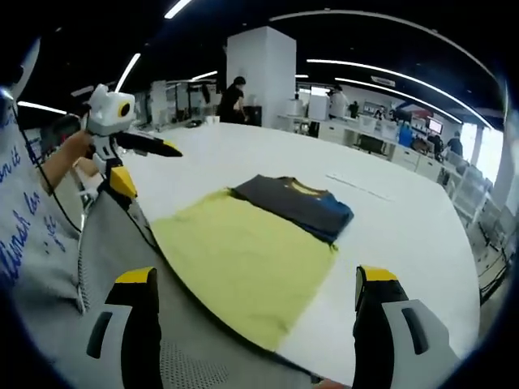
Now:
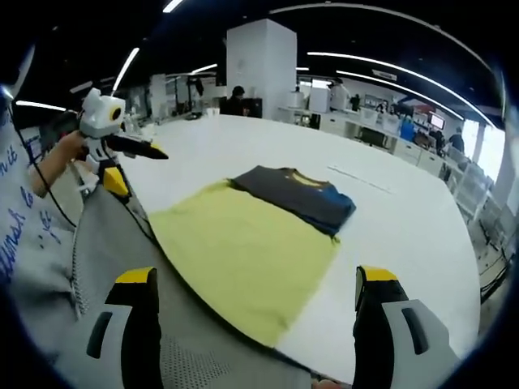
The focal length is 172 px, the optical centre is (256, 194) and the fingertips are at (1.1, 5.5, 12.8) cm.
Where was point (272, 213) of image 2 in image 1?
[272, 222]
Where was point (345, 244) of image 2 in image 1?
[342, 252]
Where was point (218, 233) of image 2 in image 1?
[219, 241]
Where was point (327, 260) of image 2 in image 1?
[325, 268]
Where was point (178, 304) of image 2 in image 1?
[178, 307]
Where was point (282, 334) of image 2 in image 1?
[283, 337]
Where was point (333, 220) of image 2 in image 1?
[331, 228]
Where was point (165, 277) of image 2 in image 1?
[166, 282]
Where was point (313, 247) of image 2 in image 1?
[311, 255]
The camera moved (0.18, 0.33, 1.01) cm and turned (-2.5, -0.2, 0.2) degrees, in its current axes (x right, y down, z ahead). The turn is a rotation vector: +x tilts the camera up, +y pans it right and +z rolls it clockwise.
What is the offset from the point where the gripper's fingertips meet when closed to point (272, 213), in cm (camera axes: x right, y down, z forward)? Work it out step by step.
Match in image 1: (272, 222)
Lens distortion: small
Without the rotation = (272, 222) rotated by (2.5, 0.2, -0.2) degrees = (273, 214)
Disparity in x = 273 - 272 = 1 px, too small to triangulate
Estimated depth: about 38.2 cm
Right of the camera = (x - centre x) * depth / focal length = (272 - 256) * 38.2 / 172 = 3.6 cm
Down from the camera = (y - centre y) * depth / focal length = (213 - 194) * 38.2 / 172 = 4.2 cm
Offset = (right, down, depth) - fingertips = (3.6, 4.2, 38.2) - (1.1, 5.5, 12.8) = (2.5, -1.3, 25.4) cm
Is that point where the fingertips would close? no
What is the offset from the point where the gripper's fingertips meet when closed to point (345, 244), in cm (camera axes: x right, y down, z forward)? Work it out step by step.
Match in image 1: (342, 252)
Lens distortion: too large to triangulate
Estimated depth: about 30.4 cm
Right of the camera: about 17.9 cm
Down from the camera: about 10.0 cm
Offset = (right, down, depth) - fingertips = (17.9, 10.0, 30.4) - (1.1, 5.5, 12.8) = (16.8, 4.5, 17.6) cm
Is that point where the fingertips would close? no
